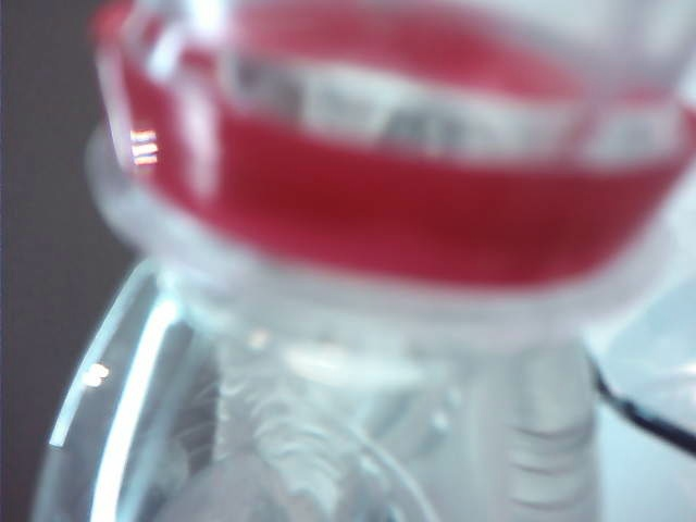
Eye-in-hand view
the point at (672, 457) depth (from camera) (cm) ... 15.0
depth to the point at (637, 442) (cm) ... 16.0
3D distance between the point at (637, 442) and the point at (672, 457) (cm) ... 1.1
